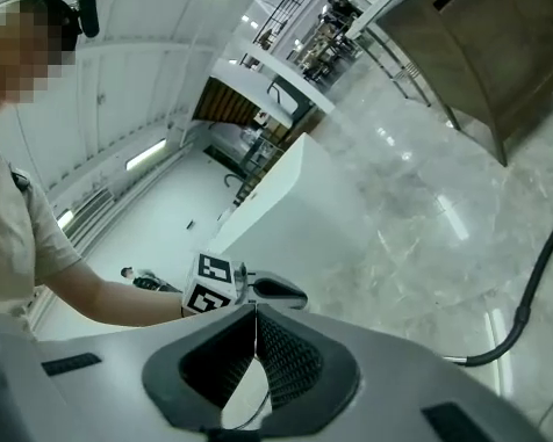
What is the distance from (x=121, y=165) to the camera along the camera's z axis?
2.659 metres

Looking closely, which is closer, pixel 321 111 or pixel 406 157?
pixel 406 157

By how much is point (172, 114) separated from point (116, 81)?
1.946 m

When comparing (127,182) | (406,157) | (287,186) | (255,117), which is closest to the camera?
(287,186)

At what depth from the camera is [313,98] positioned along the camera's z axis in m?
3.252

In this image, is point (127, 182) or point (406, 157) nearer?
point (406, 157)

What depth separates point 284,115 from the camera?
3.943m

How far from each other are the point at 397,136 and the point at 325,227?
3.452 feet

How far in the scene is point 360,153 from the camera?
155.3cm

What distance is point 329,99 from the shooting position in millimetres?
3353

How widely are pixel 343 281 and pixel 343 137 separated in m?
1.865

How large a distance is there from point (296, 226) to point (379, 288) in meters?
0.502

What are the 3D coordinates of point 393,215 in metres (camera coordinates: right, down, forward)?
(0.659, -0.032, 0.916)

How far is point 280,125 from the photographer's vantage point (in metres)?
4.007

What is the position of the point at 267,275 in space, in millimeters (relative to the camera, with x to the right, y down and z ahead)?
(-15, 103, 323)

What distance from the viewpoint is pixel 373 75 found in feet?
7.596

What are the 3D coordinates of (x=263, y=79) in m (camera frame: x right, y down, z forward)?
(-0.229, -3.301, 3.444)

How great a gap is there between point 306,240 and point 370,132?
1.416 meters

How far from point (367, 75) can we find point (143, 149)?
4.723 meters

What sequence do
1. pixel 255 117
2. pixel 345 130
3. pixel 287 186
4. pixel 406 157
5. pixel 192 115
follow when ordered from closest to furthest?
pixel 287 186, pixel 406 157, pixel 345 130, pixel 192 115, pixel 255 117

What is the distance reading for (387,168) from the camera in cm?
114.3

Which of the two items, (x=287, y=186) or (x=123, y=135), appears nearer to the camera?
(x=287, y=186)

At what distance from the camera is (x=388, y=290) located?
0.709m
